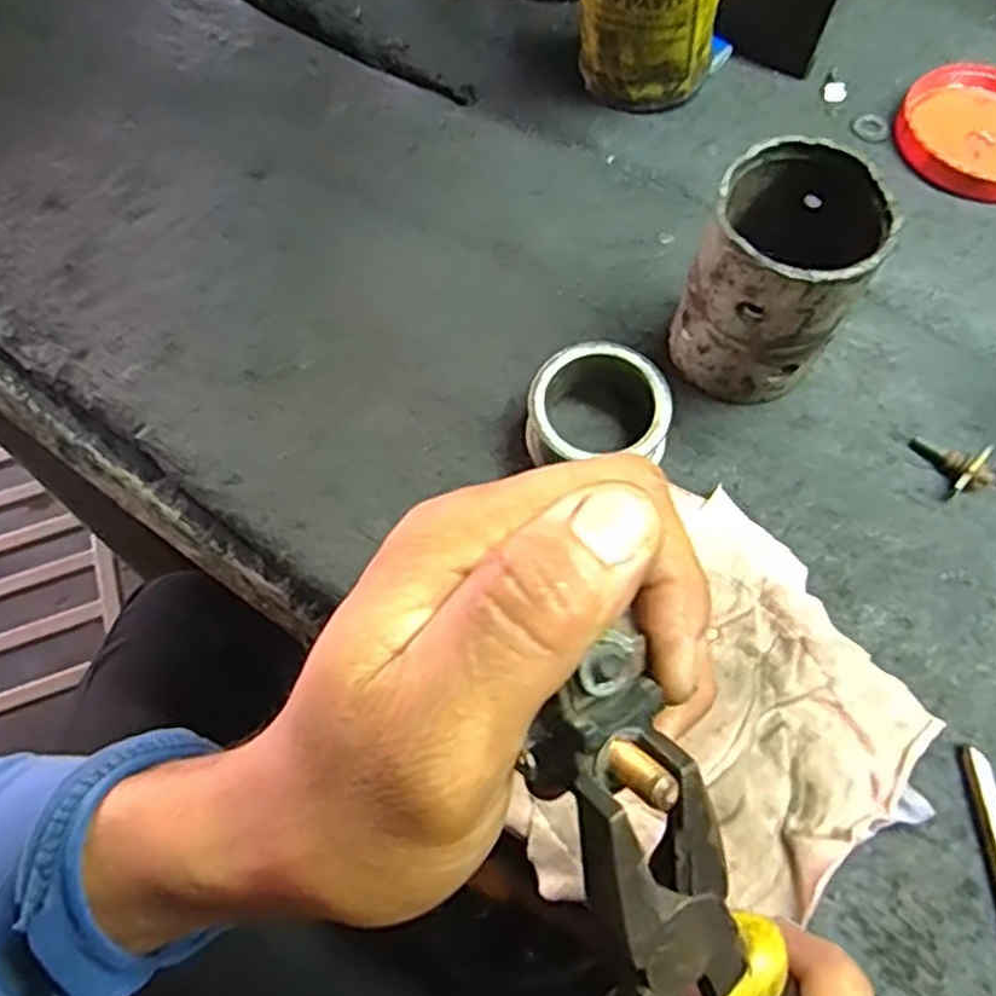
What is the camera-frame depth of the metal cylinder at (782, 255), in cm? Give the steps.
Opposite edges: (829, 140), (732, 403)
Physical span parallel to the image plane ≈ 12.2 cm
Span in the image = sqrt((829 - 732)^2 + (403 - 140)^2) = 280 px
Focal length ≈ 820 px
Distance = focal length * physical span / span in the image = 820 * 12.2 / 280 = 35.7 cm
